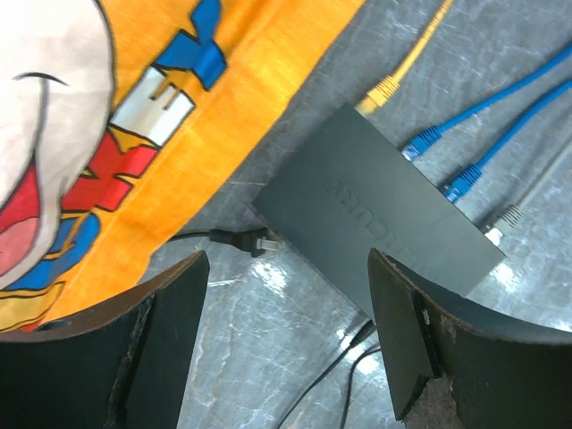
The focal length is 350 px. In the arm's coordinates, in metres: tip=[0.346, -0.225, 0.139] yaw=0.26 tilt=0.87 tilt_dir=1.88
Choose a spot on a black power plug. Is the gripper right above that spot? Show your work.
Black power plug: pixel (246, 239)
Where the gripper would land: (298, 240)
Gap right in the picture ≈ -0.038 m
Gap up in the picture ≈ 0.000 m
Picture right, in the arm's axes = (cos(yaw), sin(yaw)) = (cos(0.26), sin(0.26)) = (0.966, 0.257)
Picture up, in the arm's axes = (-sin(yaw), cos(yaw)) = (-0.257, 0.966)
Move = gap right × picture right + gap up × picture up = -0.038 × (0.966, 0.257) + 0.000 × (-0.257, 0.966) = (-0.037, -0.010) m
Target = tip + move = (0.346, -0.225) + (-0.037, -0.010) = (0.309, -0.235) m
Distance to move = √((-0.037)² + (-0.010)²) = 0.038 m
Lined up (within 0.02 m)? 0.038 ≥ 0.02, so no
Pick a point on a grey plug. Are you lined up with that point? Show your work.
Grey plug: pixel (505, 217)
Where the gripper would land: (298, 240)
Gap right in the picture ≈ 0.151 m
Gap up in the picture ≈ 0.015 m
Picture right, in the arm's axes = (cos(yaw), sin(yaw)) = (cos(0.26), sin(0.26)) = (0.966, 0.257)
Picture up, in the arm's axes = (-sin(yaw), cos(yaw)) = (-0.257, 0.966)
Move = gap right × picture right + gap up × picture up = 0.151 × (0.966, 0.257) + 0.015 × (-0.257, 0.966) = (0.142, 0.053) m
Target = tip + move = (0.346, -0.225) + (0.142, 0.053) = (0.488, -0.172) m
Distance to move = √(0.142² + 0.053²) = 0.152 m
Lined up (within 0.02 m)? 0.152 ≥ 0.02, so no
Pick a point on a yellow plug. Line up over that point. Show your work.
Yellow plug: pixel (384, 89)
Where the gripper would land: (298, 240)
Gap right in the picture ≈ 0.063 m
Gap up in the picture ≈ 0.107 m
Picture right, in the arm's axes = (cos(yaw), sin(yaw)) = (cos(0.26), sin(0.26)) = (0.966, 0.257)
Picture up, in the arm's axes = (-sin(yaw), cos(yaw)) = (-0.257, 0.966)
Move = gap right × picture right + gap up × picture up = 0.063 × (0.966, 0.257) + 0.107 × (-0.257, 0.966) = (0.033, 0.120) m
Target = tip + move = (0.346, -0.225) + (0.033, 0.120) = (0.379, -0.105) m
Distance to move = √(0.033² + 0.120²) = 0.124 m
Already lined up (within 0.02 m)? 0.124 ≥ 0.02, so no
